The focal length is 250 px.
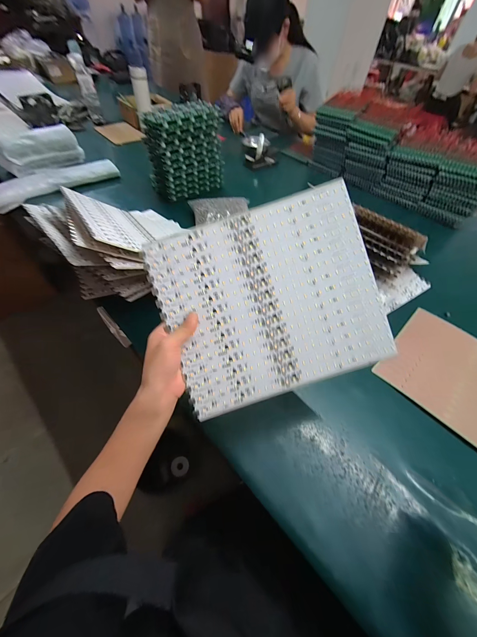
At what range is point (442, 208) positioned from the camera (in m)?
0.923

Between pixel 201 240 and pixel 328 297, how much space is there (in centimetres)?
18.9

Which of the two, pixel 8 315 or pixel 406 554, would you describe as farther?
pixel 8 315

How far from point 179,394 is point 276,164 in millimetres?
1190

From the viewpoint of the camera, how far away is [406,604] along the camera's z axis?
309mm

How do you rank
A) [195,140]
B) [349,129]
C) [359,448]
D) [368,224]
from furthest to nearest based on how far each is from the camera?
[349,129] → [195,140] → [368,224] → [359,448]

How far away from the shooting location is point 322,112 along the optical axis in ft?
3.277

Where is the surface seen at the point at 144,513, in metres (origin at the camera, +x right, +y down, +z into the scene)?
(-0.270, 0.560, 0.708)

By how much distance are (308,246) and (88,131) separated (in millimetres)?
1552

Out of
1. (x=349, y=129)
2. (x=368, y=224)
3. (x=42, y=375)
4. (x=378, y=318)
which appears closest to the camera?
(x=378, y=318)

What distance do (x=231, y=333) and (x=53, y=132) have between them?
113.5 cm

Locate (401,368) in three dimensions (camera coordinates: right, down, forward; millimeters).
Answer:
(337, 104, 507)

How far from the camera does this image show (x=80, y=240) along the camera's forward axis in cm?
39.0

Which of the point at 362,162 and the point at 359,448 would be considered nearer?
the point at 359,448

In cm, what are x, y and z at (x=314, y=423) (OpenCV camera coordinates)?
(13.5, 18.7, 43.6)

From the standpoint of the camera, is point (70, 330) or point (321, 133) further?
point (70, 330)

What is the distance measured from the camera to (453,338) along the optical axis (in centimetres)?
52.6

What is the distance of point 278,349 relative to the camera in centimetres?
33.7

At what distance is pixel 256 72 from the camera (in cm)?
136.5

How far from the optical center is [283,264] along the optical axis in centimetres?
33.4

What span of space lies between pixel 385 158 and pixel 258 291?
38.69 inches

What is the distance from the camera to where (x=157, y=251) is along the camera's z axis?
328mm

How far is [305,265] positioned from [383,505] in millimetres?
376
